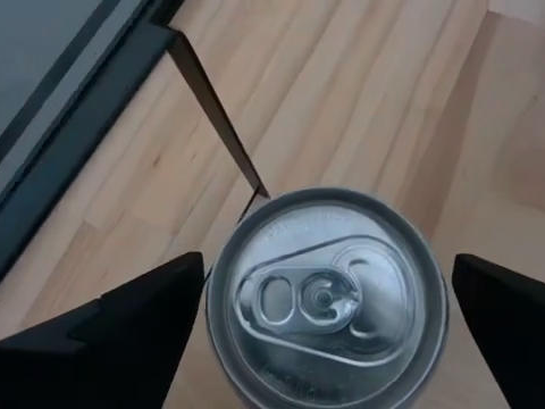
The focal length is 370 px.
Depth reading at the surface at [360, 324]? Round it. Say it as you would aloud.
eight centimetres
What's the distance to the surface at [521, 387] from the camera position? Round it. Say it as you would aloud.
eight centimetres
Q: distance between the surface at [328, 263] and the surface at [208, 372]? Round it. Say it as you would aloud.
fifteen centimetres
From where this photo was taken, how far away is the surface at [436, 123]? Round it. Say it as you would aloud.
twenty-seven centimetres
